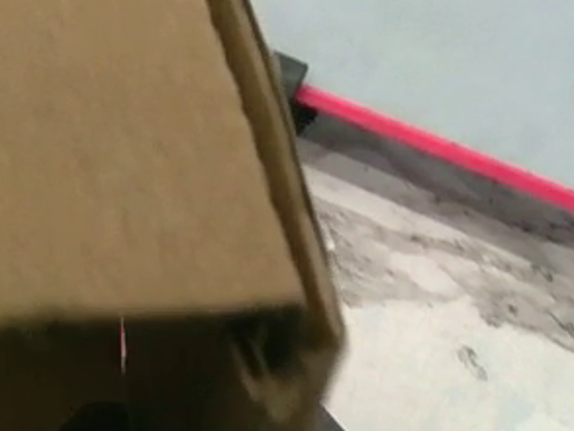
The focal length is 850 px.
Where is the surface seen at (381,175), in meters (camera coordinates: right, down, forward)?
(0.033, -0.014, 0.310)

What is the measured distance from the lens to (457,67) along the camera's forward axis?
0.915ft

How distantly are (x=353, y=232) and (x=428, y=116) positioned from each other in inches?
1.75

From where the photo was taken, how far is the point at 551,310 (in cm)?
28.0

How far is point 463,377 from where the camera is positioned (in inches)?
10.11

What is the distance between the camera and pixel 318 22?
0.945 ft

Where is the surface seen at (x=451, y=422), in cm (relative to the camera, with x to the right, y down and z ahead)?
(4.8, 6.0, 24.5)

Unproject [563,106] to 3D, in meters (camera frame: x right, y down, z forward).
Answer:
(0.085, -0.033, 0.272)

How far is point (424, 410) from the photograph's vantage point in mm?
247

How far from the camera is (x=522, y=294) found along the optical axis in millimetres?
282

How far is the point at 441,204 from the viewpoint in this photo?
305mm

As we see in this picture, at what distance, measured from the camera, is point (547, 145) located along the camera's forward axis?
0.273 m

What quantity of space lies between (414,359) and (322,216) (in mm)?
61

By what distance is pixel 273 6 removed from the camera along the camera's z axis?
291mm

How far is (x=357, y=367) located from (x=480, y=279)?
58 mm

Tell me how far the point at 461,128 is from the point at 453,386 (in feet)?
0.271
